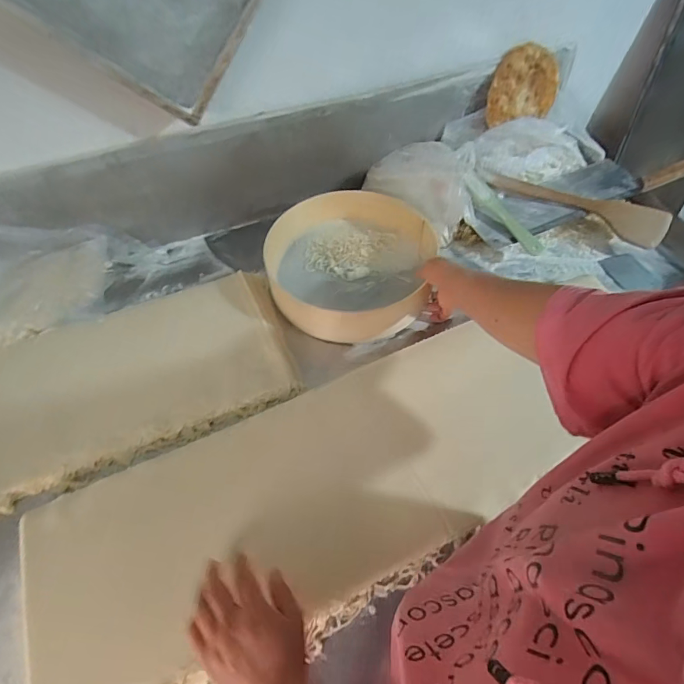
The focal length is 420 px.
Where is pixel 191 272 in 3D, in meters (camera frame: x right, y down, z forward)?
(-0.278, -0.128, 0.768)

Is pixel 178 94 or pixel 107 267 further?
pixel 107 267

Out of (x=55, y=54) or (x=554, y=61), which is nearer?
(x=55, y=54)

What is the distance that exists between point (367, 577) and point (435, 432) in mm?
203

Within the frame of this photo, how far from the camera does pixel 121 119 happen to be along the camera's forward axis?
0.62 meters

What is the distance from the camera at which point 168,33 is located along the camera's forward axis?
54.1 cm

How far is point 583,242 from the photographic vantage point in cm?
81.7

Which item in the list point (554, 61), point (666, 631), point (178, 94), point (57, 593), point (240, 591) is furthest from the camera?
point (554, 61)

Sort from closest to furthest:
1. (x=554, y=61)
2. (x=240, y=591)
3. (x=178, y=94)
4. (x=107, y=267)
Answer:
(x=240, y=591) → (x=178, y=94) → (x=107, y=267) → (x=554, y=61)

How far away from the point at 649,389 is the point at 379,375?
0.33 meters

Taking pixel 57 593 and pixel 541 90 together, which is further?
pixel 541 90

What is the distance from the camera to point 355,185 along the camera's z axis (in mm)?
876

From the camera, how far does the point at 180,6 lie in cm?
53.3

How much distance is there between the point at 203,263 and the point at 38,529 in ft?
1.59

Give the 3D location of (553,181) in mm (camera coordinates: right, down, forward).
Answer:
(407, -307, 832)

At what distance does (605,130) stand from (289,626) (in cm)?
124.7

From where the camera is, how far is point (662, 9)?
85.8 cm

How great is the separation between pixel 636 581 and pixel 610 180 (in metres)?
0.85

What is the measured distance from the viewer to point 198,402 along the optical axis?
60.1cm

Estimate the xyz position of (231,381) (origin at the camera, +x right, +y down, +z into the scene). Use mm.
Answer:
(-164, 59, 617)

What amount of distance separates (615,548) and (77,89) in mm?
740

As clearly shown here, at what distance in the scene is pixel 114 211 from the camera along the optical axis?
734 mm

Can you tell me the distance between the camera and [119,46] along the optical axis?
0.52m
